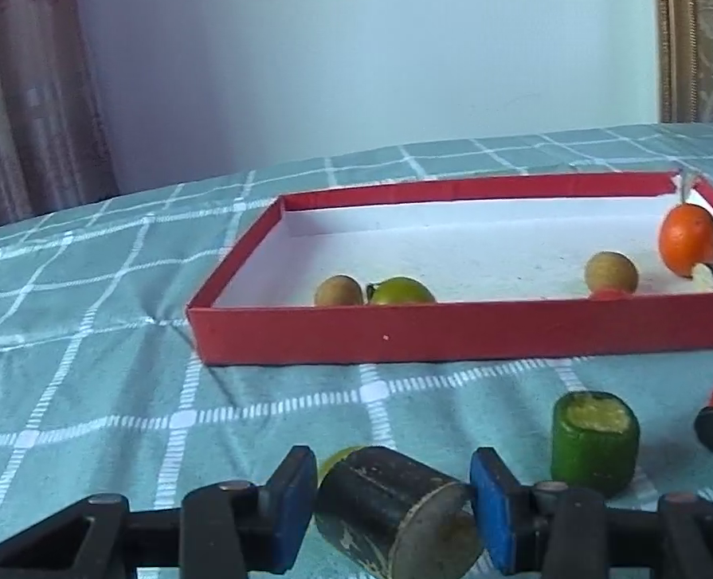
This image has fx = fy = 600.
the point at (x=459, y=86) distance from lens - 115.5 cm
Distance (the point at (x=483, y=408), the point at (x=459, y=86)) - 103.1 cm
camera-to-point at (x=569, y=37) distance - 106.3 cm
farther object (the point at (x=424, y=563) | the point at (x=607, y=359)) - The point at (x=607, y=359)
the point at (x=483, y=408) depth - 24.9 cm
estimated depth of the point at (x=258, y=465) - 23.4 cm
